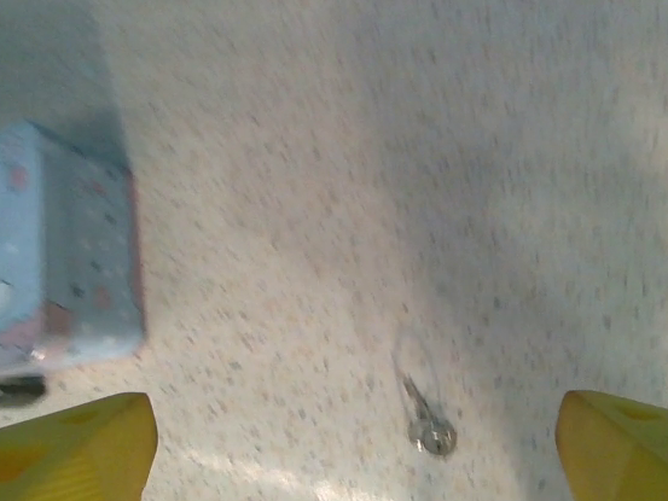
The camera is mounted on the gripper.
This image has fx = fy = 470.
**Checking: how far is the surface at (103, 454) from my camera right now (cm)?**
8

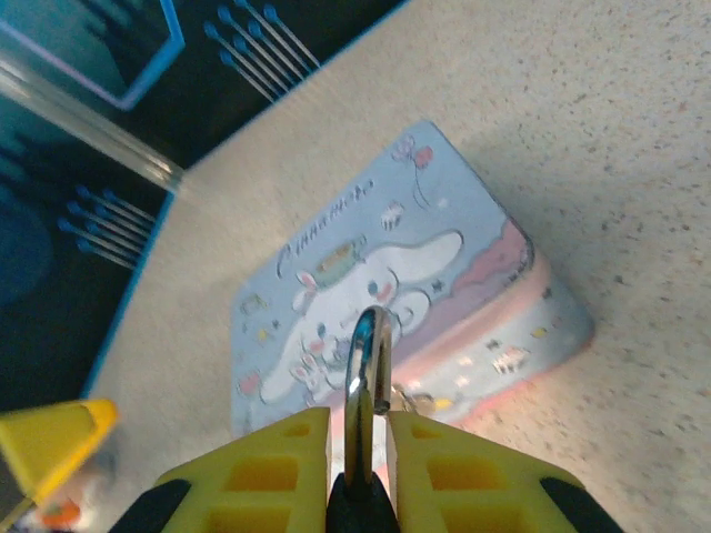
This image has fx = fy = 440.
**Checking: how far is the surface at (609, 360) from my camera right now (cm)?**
19

